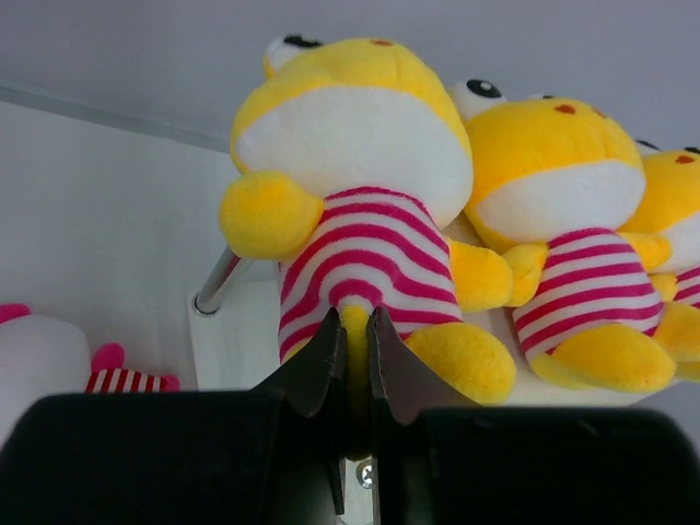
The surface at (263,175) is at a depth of 14.6 cm.
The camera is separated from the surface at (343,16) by 45.8 cm.
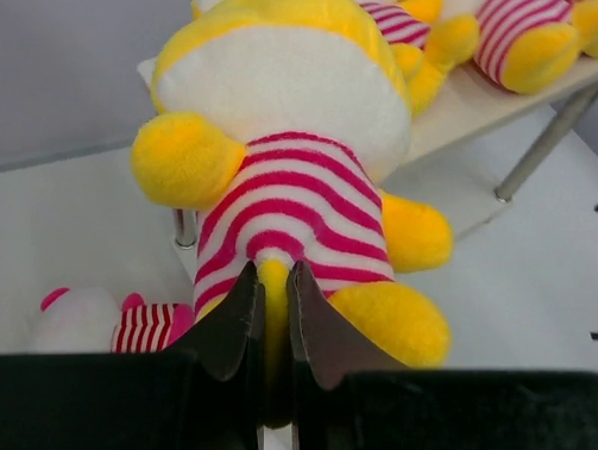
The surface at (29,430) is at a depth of 3.1 cm.
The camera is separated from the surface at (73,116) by 71.2 cm.
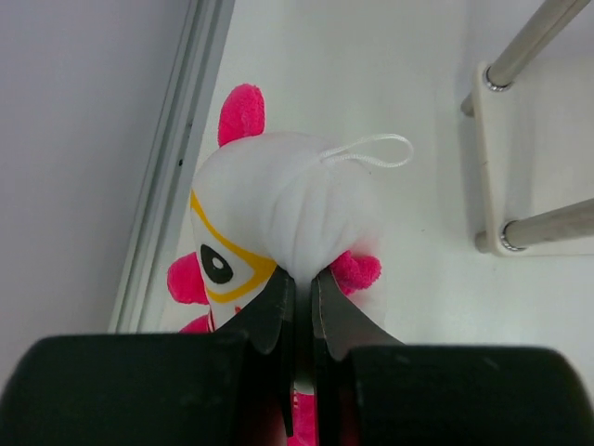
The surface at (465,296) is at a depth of 38.9 cm.
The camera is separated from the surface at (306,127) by 42.6 cm.
